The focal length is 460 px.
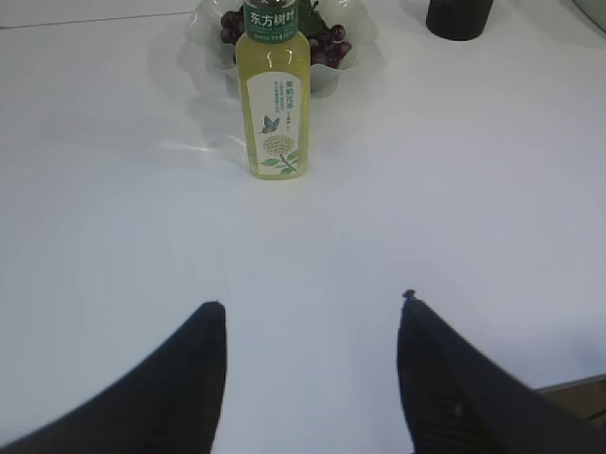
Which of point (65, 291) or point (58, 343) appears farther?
point (65, 291)

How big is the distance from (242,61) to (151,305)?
0.691 feet

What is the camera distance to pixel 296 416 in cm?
33.1

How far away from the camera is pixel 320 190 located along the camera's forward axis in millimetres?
463

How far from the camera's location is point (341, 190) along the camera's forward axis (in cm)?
46.3

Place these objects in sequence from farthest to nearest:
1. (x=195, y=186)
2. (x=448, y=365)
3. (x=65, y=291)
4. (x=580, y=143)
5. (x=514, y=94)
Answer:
(x=514, y=94) → (x=580, y=143) → (x=195, y=186) → (x=65, y=291) → (x=448, y=365)

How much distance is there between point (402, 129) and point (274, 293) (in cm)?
24.7

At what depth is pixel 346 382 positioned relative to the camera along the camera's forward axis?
1.134ft

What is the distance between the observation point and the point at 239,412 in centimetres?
33.2

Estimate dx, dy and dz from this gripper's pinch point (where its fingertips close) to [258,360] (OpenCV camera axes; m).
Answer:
(-0.037, 0.081, 0.235)

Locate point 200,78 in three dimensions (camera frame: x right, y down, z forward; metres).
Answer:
(-0.127, -0.165, 0.575)

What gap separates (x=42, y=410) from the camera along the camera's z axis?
33.2cm

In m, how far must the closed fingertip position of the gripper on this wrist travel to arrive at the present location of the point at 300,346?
0.252

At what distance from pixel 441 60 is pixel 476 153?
17.2 cm

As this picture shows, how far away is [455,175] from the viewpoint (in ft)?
1.564

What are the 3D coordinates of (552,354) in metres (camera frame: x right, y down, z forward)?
(0.191, 0.109, 0.360)

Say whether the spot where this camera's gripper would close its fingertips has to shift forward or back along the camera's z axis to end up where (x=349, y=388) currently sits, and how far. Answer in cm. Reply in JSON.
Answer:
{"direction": "forward", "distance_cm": 22.3}

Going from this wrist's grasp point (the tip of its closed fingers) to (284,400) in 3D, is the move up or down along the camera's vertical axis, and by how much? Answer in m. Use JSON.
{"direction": "down", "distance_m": 0.104}

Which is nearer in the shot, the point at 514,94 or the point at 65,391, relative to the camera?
the point at 65,391

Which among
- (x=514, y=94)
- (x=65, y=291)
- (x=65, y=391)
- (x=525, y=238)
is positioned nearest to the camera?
(x=65, y=391)

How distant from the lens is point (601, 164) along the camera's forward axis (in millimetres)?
488

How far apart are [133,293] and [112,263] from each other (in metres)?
0.039

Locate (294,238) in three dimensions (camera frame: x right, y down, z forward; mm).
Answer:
(-8, 24, 426)

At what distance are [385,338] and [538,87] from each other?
1.276 ft

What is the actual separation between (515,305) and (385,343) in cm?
11.5

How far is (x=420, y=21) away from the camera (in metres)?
0.663

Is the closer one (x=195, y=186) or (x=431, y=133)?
(x=195, y=186)
